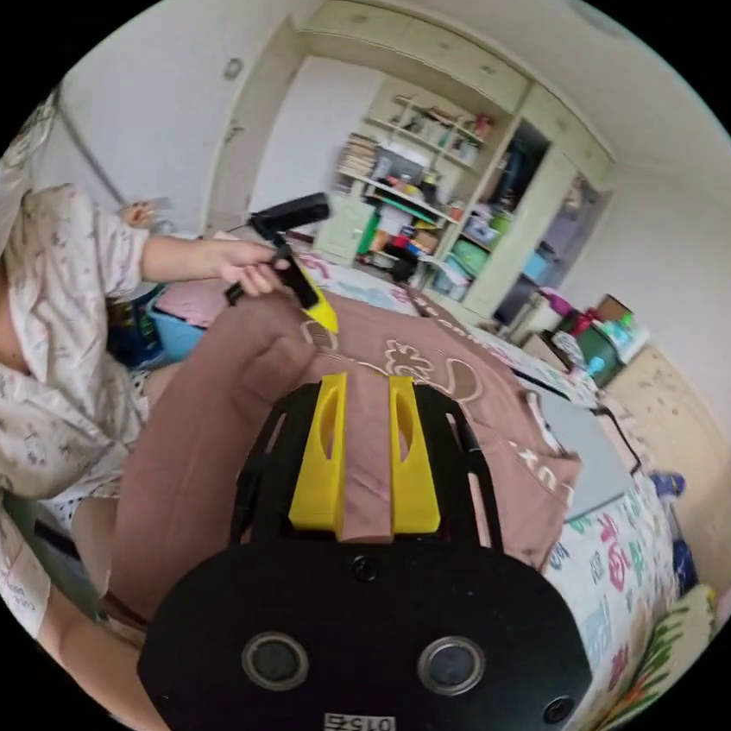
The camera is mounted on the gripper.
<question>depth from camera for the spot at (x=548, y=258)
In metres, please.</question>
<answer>2.381 m</answer>
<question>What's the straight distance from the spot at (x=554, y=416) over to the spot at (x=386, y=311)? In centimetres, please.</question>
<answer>64.7 cm</answer>
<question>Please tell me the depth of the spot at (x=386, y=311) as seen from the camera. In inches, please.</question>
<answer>25.0 in</answer>
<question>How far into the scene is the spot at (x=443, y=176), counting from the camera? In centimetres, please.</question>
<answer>230.1 cm</answer>
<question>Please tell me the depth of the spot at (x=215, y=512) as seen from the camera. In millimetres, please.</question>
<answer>155 mm</answer>
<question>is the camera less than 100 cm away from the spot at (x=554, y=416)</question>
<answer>yep</answer>
